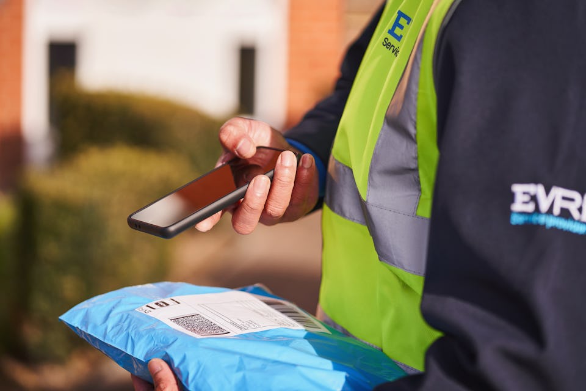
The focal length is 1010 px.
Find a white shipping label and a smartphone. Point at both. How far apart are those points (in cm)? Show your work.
White shipping label: pixel (226, 314), depth ≈ 72.7 cm
Smartphone: pixel (204, 195), depth ≈ 78.5 cm
Offset across the image ≈ 8.9 cm
Depth offset = 78.5 − 72.7 = 5.8 cm
Total distance = √(offset across the image² + depth offset²) = √(8.9² + 5.8²) = 10.6 cm
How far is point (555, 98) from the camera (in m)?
0.568
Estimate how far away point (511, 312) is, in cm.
56.8
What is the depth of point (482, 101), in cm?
57.6
